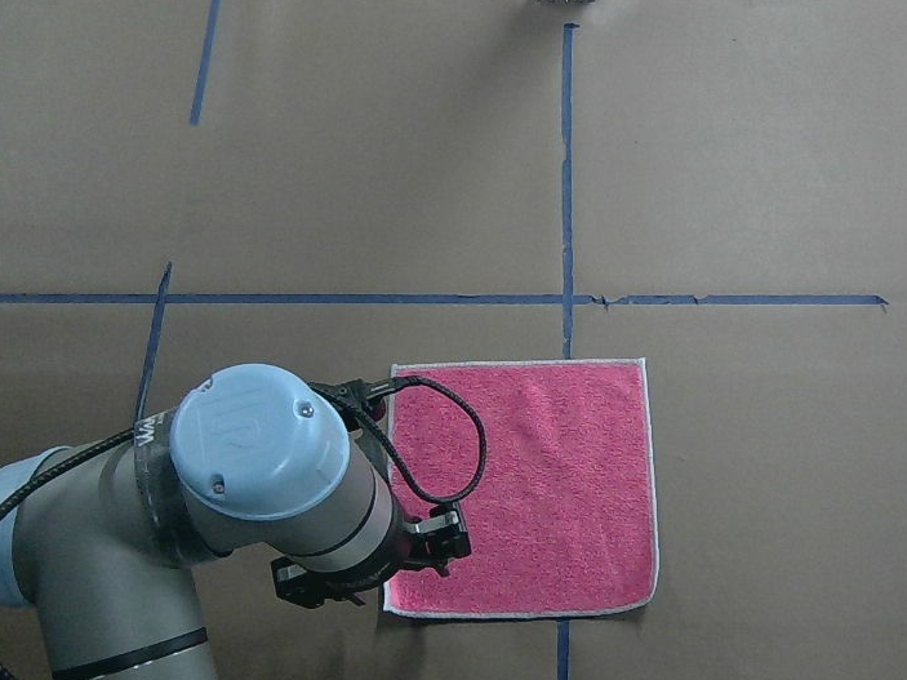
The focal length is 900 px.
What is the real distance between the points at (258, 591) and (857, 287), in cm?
63.7
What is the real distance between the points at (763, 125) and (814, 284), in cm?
19.8
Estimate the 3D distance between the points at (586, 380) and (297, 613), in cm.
33.5
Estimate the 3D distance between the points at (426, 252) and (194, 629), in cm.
52.5
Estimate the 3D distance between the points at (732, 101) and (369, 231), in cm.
41.6
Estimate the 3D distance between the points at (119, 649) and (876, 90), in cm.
90.3
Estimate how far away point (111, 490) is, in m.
0.449
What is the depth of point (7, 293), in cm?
89.4
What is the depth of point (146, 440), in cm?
46.2
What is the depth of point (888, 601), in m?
0.795
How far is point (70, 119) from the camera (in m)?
0.972
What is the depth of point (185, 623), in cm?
46.9
